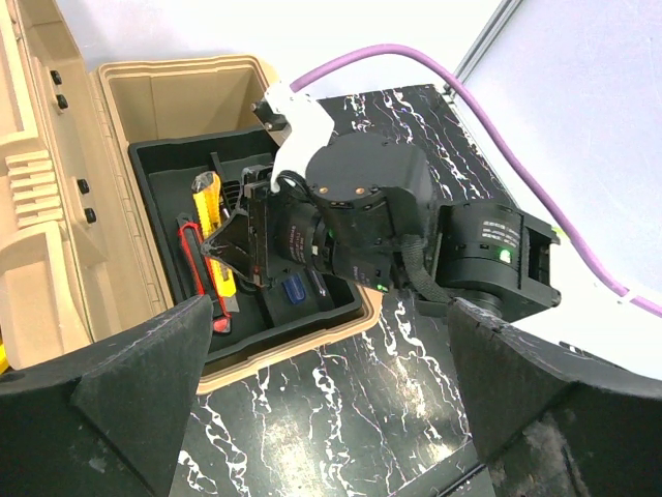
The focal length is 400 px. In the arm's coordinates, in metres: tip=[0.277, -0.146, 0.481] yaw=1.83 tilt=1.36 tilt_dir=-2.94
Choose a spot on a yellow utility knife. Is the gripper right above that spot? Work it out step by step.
Yellow utility knife: pixel (208, 199)
Where the gripper would land: (232, 421)
Gap right in the picture ≈ -0.065 m
Gap up in the picture ≈ 0.176 m
Picture right, in the arm's axes = (cos(yaw), sin(yaw)) = (cos(1.83), sin(1.83)) = (-0.256, 0.967)
Picture up, in the arm's axes = (-sin(yaw), cos(yaw)) = (-0.967, -0.256)
Move = gap right * picture right + gap up * picture up = -0.065 * (-0.256, 0.967) + 0.176 * (-0.967, -0.256) = (-0.154, -0.108) m
Goal = tip + move = (0.277, -0.146) + (-0.154, -0.108) = (0.123, -0.254) m
Length of the move = sqrt((-0.154)^2 + (-0.108)^2) = 0.188 m
Lined up (within 0.02 m)? 0.188 >= 0.02, so no
